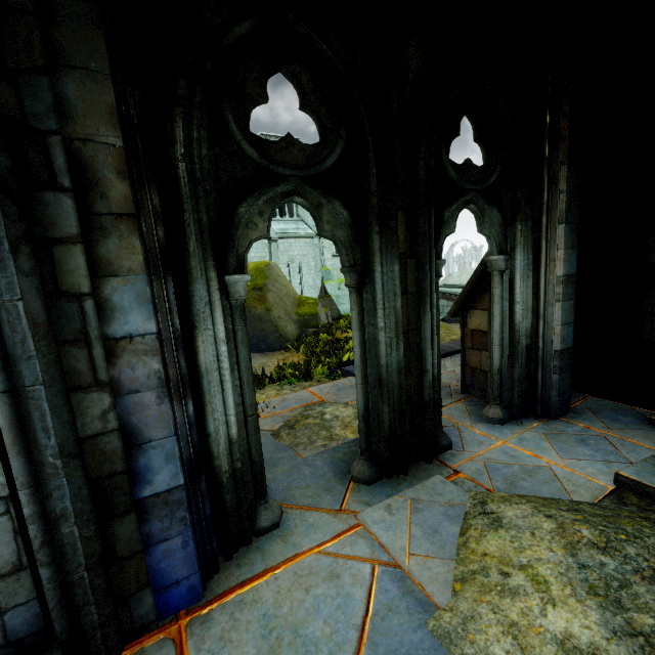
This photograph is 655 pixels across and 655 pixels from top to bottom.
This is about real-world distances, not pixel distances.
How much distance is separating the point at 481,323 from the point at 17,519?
531 cm

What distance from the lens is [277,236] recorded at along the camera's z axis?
83.7ft

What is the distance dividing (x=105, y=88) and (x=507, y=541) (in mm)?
3848

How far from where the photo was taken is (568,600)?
1.92 metres

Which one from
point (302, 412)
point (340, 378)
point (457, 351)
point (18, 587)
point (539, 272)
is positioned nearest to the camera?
point (18, 587)

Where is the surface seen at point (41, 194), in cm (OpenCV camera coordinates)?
(-141, -65, 161)

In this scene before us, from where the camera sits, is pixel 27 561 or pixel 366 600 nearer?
pixel 27 561

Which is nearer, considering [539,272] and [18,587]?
[18,587]

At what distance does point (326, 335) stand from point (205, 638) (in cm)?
933

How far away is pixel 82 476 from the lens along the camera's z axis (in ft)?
5.88

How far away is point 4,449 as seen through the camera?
1802 mm

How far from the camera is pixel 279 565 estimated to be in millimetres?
2504

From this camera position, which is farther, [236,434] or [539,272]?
[539,272]

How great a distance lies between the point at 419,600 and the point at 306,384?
15.8 feet

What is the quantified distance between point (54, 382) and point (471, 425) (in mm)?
4489

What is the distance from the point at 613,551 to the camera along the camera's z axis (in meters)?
2.12

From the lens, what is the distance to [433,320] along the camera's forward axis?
3484 mm

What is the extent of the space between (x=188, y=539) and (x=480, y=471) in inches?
112

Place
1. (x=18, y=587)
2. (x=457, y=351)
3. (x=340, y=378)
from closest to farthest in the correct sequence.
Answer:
1. (x=18, y=587)
2. (x=340, y=378)
3. (x=457, y=351)

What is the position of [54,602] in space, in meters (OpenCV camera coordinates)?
(-1.54, 1.55, 1.84)

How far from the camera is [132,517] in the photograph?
1972 mm

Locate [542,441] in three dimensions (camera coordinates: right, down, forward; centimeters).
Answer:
(258, 137, 392)

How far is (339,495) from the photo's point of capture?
127 inches
